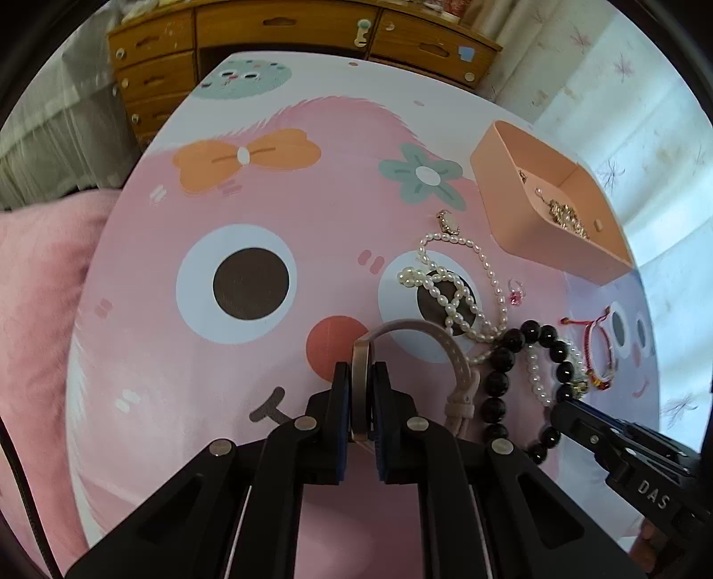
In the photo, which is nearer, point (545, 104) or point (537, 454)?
point (537, 454)

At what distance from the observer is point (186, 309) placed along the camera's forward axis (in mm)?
123

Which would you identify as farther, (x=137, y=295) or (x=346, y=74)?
(x=346, y=74)

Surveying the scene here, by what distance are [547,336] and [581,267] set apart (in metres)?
0.104

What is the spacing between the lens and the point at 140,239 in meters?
0.128

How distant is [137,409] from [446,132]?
1.078ft

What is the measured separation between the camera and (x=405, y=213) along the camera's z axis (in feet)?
0.563

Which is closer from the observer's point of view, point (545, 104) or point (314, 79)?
point (314, 79)

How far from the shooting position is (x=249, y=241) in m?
0.142

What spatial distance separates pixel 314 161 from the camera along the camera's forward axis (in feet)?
0.565

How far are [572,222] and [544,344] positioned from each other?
0.176 metres

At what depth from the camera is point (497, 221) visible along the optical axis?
17.8cm

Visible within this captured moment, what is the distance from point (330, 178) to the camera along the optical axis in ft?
0.555

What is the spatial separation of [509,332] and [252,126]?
0.239 meters

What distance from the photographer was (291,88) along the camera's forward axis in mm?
206

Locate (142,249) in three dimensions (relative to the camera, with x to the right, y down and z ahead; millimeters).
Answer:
(-128, -32, 126)

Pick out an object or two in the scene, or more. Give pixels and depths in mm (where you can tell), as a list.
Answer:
- pink blanket [40,285]
- pale pink-strapped watch [462,369]: 126 mm
- white curtain [624,111]

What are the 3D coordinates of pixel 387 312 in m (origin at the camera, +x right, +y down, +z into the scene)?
(0.017, 0.006, 0.145)
